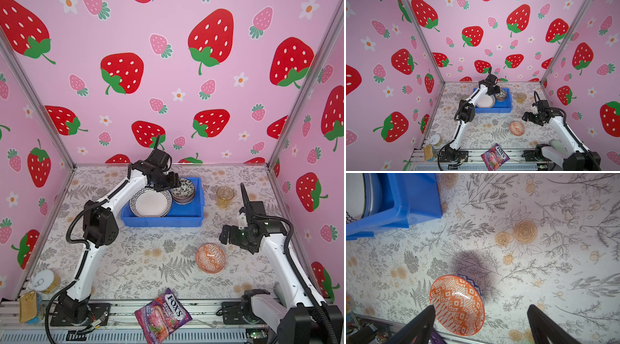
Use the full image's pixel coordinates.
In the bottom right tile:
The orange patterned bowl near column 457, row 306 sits 15.5 centimetres from the gripper's fingertips.
